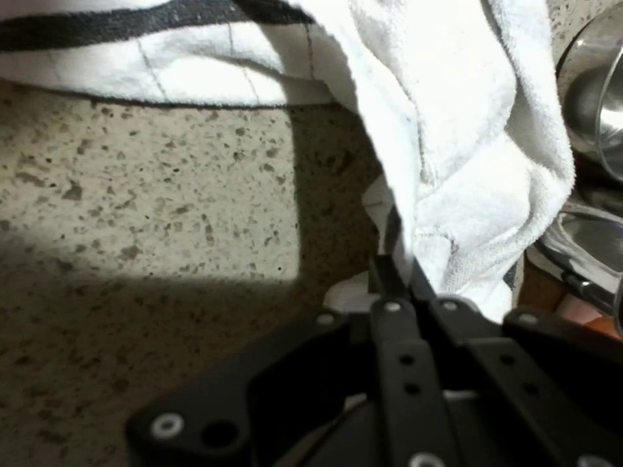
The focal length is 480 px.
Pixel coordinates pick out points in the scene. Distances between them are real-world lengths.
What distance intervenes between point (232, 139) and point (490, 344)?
0.169 meters

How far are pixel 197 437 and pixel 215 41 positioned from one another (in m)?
0.163

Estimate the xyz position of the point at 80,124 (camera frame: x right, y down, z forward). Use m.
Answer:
(-0.101, -0.048, 0.206)

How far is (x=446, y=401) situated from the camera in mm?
93

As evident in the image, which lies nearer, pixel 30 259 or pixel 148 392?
pixel 30 259

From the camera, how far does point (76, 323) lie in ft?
0.797

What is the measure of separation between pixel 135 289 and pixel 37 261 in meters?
0.048

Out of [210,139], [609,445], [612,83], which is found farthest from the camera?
[612,83]

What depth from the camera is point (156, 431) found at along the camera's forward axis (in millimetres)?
84

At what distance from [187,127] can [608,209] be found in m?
0.278

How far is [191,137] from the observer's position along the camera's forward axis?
0.227 meters

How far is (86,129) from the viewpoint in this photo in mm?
208

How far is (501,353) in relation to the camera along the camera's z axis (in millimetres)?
100

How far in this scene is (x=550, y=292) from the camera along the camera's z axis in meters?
0.391

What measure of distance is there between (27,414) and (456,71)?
0.272 meters

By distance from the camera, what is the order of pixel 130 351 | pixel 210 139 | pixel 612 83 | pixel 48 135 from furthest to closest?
pixel 612 83 > pixel 130 351 > pixel 210 139 > pixel 48 135

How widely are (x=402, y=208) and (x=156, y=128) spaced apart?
12.6 centimetres

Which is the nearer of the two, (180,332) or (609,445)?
(609,445)

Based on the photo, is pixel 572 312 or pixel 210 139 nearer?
pixel 210 139

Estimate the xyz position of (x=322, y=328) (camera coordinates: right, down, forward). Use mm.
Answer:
(3, 23, 116)

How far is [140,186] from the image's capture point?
8.95 inches

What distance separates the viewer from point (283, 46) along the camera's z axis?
202 mm

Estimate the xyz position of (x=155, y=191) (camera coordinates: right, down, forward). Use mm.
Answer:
(-76, -21, 231)
